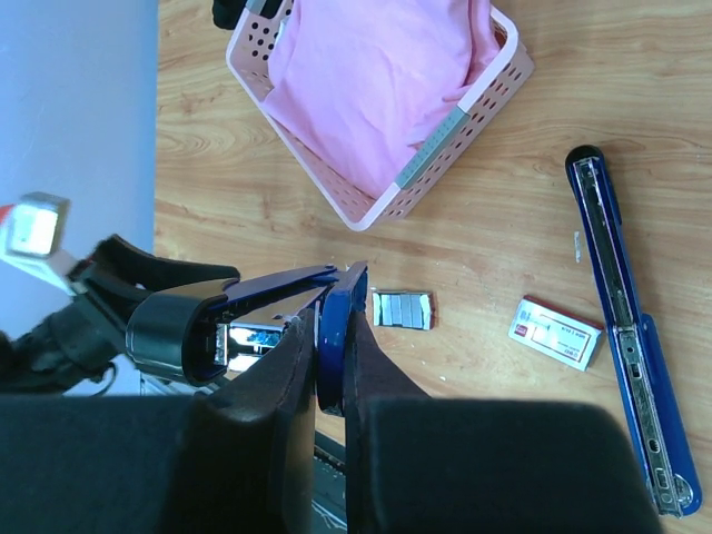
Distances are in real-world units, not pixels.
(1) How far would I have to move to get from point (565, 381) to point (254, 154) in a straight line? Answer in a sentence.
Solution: The straight-line distance between point (565, 381) and point (254, 154) is 48.5cm.
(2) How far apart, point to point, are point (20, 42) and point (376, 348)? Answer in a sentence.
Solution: The distance of point (20, 42) from point (376, 348) is about 81.8cm.
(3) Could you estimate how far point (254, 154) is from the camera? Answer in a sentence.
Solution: The distance from the camera to point (254, 154) is 62.1cm.
